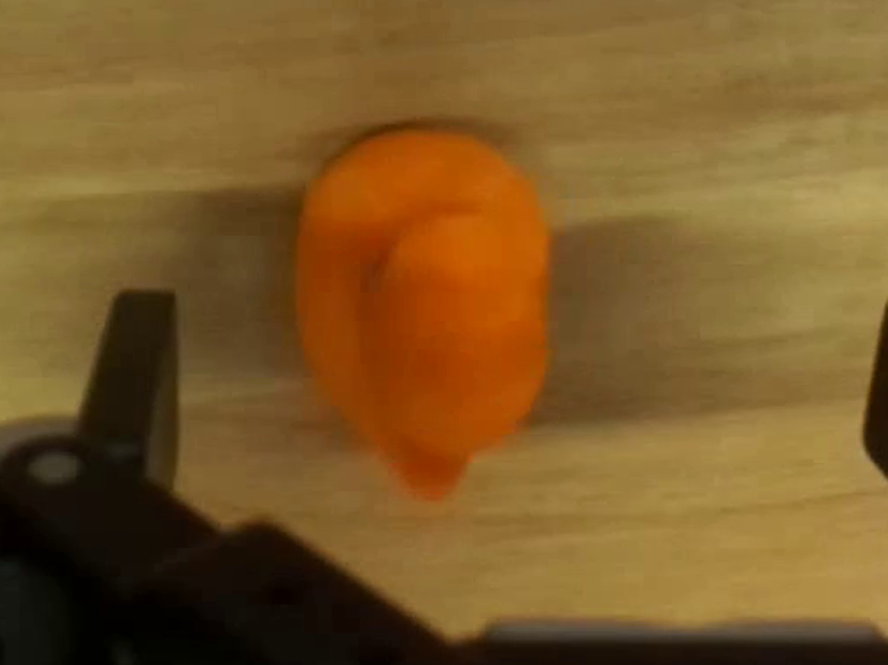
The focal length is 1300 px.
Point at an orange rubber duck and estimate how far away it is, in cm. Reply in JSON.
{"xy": [420, 226], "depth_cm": 17.6}
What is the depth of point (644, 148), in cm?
19.9
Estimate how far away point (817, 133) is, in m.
0.199
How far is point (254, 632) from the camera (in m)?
0.087
